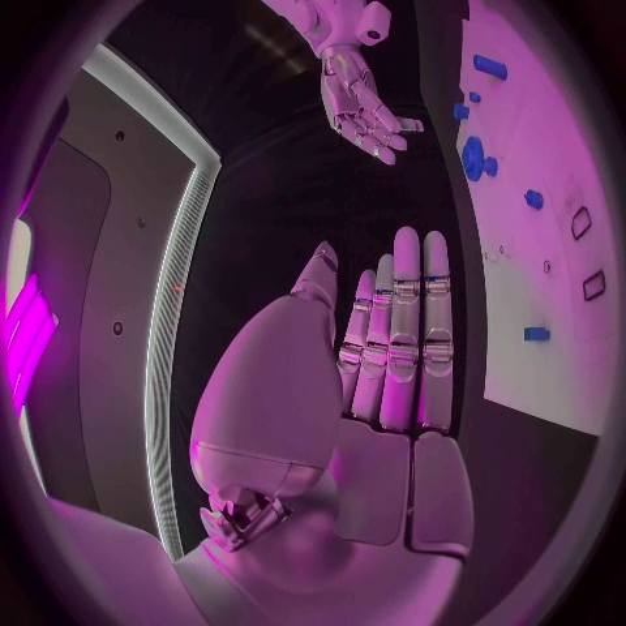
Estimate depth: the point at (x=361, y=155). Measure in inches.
About 25.8in.
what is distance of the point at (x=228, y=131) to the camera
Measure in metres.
About 0.953m.
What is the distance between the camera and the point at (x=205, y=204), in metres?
About 1.146m.
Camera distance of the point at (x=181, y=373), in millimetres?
About 1015mm.
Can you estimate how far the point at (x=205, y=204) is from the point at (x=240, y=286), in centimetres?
About 82.9cm.
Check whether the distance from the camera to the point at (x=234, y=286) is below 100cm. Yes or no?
Yes.
